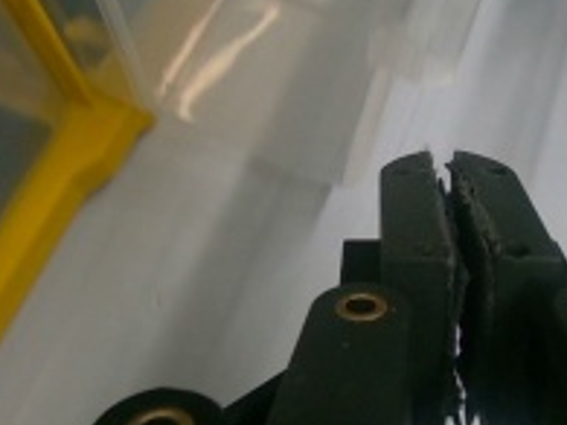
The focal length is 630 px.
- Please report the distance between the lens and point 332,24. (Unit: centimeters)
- 12.4 centimeters.
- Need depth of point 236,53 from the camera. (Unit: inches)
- 5.9 inches.
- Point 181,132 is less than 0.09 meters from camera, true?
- No.
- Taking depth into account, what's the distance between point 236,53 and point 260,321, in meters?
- 0.091 meters.
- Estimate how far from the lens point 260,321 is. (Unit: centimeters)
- 20.5 centimeters.
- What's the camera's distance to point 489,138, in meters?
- 0.227 meters.
